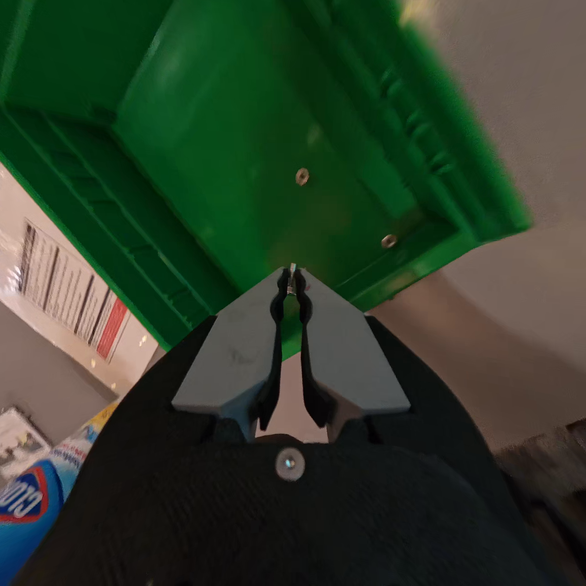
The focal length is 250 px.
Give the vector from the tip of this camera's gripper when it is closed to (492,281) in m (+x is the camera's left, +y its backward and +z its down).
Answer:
(-0.164, -0.049, 0.005)

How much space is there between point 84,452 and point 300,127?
421 mm

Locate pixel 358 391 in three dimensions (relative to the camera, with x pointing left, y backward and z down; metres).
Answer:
(-0.018, -0.068, 0.027)

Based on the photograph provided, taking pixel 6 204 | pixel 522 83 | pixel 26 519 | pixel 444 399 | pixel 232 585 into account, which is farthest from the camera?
pixel 6 204

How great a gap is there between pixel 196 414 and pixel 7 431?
0.787 metres

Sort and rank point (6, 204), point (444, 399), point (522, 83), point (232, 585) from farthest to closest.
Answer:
point (6, 204) > point (522, 83) > point (444, 399) > point (232, 585)

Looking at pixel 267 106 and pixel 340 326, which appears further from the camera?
pixel 267 106

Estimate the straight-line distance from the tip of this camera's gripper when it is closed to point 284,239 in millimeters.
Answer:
89

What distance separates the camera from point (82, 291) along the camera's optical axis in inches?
13.09

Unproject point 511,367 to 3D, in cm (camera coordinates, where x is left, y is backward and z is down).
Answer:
(-19.4, -21.9, 6.6)

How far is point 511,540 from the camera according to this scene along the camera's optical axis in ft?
0.140

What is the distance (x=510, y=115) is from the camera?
16.7 cm

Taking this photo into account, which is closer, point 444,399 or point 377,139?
point 444,399

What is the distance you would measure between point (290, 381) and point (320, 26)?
299mm

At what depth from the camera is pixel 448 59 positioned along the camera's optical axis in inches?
6.53

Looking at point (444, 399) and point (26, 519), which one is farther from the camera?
point (26, 519)

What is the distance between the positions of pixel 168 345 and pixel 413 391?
6.57 inches

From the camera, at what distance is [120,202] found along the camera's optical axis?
21.1cm

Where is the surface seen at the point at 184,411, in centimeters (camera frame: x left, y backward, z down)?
(2.8, -6.3, 3.1)

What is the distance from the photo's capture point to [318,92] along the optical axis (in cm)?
18.9

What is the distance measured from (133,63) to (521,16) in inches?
11.22

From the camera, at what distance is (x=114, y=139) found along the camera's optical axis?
0.245 m

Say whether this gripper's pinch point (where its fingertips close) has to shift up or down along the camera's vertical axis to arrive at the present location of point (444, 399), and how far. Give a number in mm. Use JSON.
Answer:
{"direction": "down", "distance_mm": 44}

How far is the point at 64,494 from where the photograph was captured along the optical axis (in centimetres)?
26.0

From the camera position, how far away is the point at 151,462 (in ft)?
0.175

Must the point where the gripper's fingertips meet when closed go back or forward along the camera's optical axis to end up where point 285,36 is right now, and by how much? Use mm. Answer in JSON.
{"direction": "forward", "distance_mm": 30}

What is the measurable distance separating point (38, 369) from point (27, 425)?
0.564 feet
